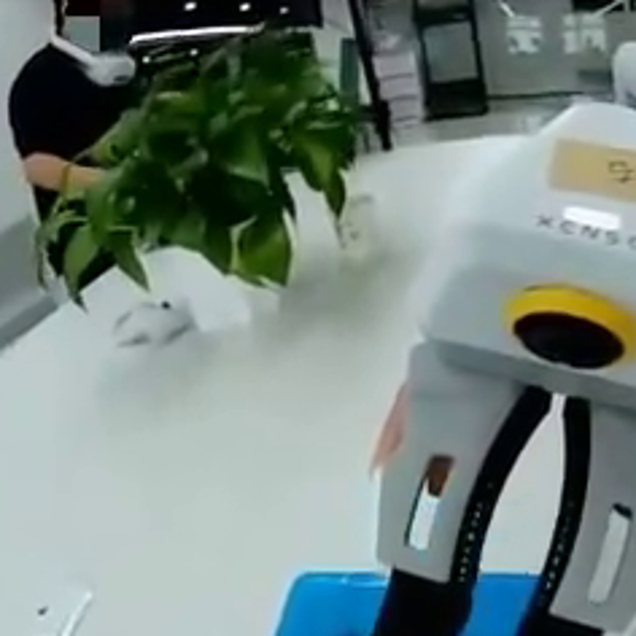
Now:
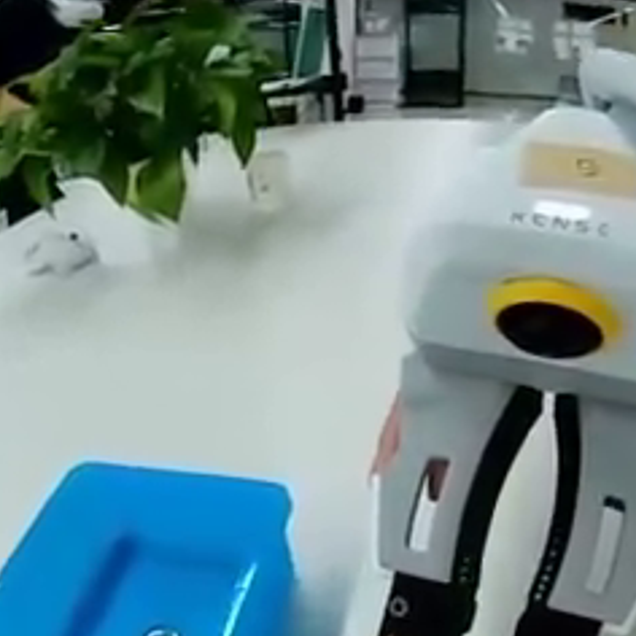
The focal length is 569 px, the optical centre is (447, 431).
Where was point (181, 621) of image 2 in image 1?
out of view
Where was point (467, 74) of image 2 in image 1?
[486, 79]
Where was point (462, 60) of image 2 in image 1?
[479, 67]
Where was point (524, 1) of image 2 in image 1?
[530, 0]
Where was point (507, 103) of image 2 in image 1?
[530, 104]
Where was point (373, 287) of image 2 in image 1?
hidden
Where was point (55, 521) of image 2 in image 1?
[292, 635]
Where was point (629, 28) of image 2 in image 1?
out of view
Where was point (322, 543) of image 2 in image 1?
hidden
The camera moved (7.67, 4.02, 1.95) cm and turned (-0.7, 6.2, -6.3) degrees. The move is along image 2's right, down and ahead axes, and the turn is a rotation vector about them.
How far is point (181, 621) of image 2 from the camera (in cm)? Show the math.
Match in image 1: out of view, so can't triangulate
Estimated depth ≈ 23.1 cm
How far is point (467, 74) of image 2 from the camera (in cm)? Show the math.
Match in image 1: (486, 79)
Lens distortion: too large to triangulate
Estimated depth ≈ 551.1 cm
